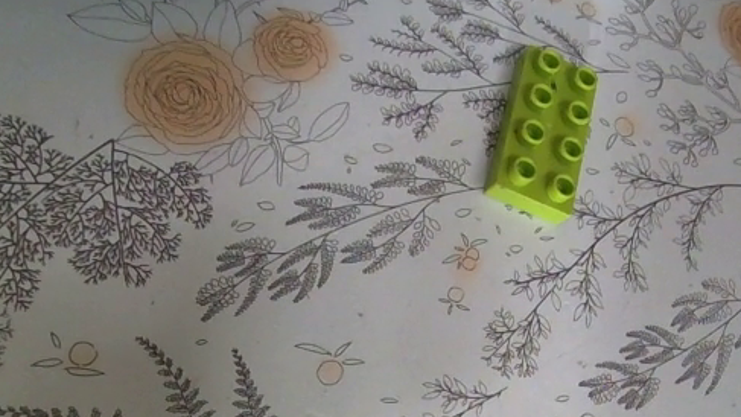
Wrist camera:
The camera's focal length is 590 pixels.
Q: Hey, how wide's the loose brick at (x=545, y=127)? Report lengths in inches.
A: The loose brick at (x=545, y=127) measures 1.3 in across.
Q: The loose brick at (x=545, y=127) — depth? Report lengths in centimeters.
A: Looking through the camera, the loose brick at (x=545, y=127) is about 21.8 cm away.
